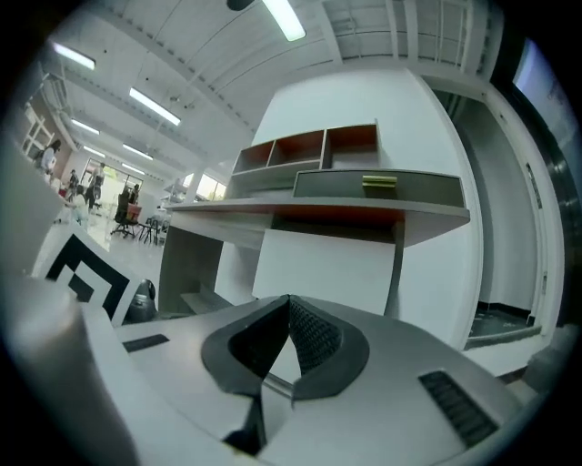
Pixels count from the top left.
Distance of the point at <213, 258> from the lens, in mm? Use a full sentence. Along the camera's viewing axis, the point at <213, 258> is 742 mm out.
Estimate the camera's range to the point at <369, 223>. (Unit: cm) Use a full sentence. Looking through the camera, the point at <369, 223> is about 19 cm away.
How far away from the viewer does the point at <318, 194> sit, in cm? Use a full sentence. The point at <318, 194> sits 19 cm from the camera.
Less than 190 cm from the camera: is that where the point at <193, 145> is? no
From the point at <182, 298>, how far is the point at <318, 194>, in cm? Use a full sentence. A string stretched from the point at <182, 298> to the point at <318, 194> would measure 83 cm.
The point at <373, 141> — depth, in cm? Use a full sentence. The camera is separated from the point at <373, 141> by 56 cm.
